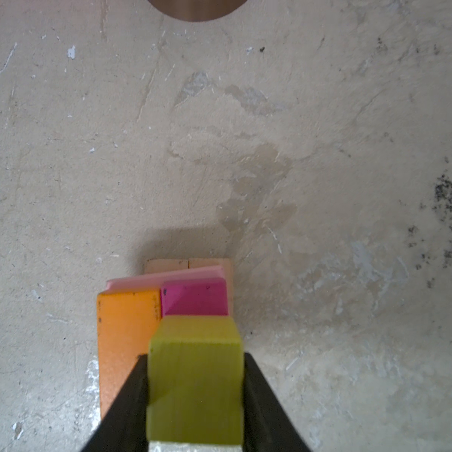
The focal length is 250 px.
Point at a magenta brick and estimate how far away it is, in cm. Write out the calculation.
Pixel: (194, 297)
Endpoints: (161, 297), (226, 296)
Apparent size = sqrt((226 - 161)**2 + (297 - 296)**2) = 65 px
Physical size ~ 2.9 cm
Depth = focal length * physical size / apparent size = 250 * 2.9 / 65 = 11.2 cm
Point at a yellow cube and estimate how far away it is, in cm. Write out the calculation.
Pixel: (194, 411)
Endpoints: (148, 379), (242, 380)
Apparent size = sqrt((242 - 148)**2 + (380 - 379)**2) = 94 px
Physical size ~ 2.9 cm
Depth = focal length * physical size / apparent size = 250 * 2.9 / 94 = 7.7 cm
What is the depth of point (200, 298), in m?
0.112
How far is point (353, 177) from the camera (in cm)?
15.9
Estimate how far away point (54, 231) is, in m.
0.161
